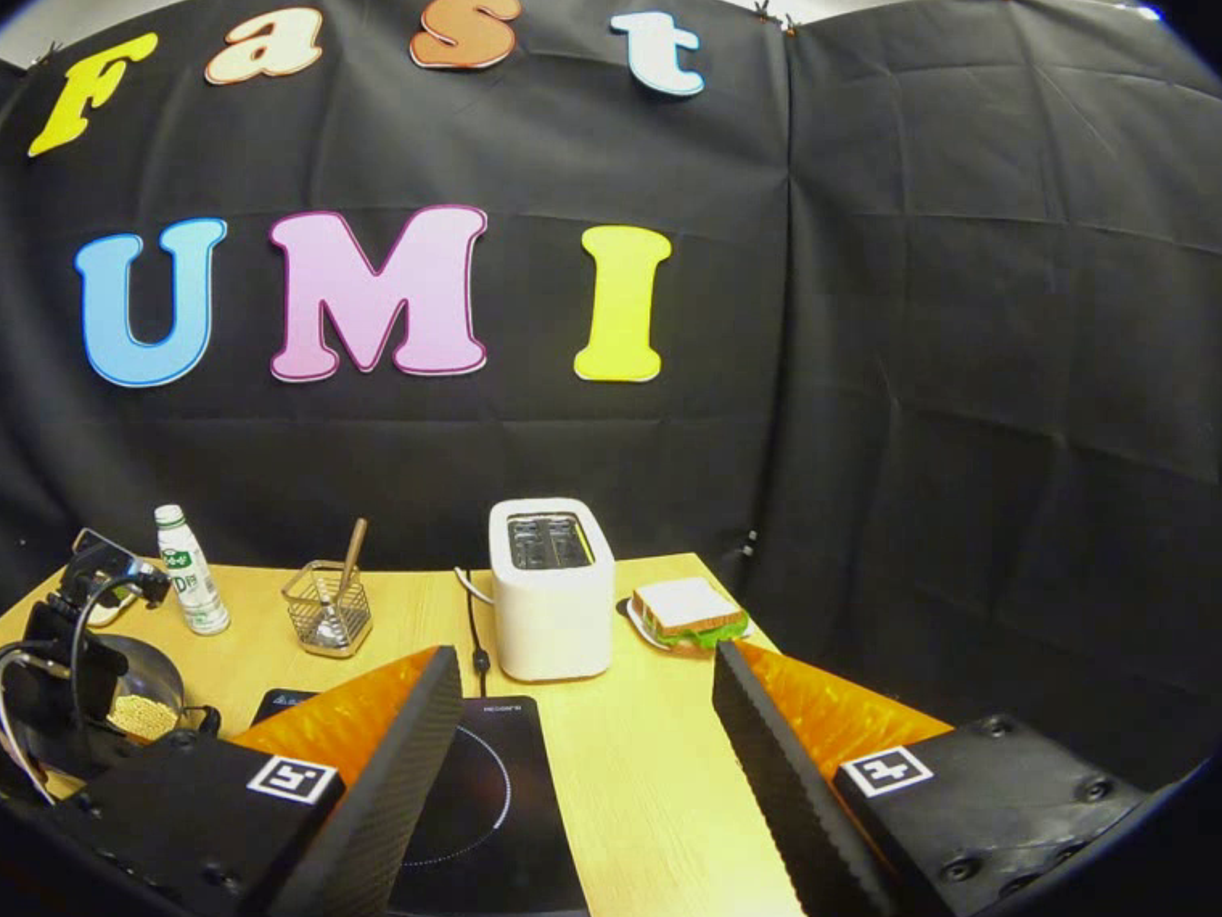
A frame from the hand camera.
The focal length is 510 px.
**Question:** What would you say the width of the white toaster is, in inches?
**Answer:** 4.6 in

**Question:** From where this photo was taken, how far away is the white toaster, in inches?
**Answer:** 21.6 in

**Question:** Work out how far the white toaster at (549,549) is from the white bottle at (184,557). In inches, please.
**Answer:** 19.1 in

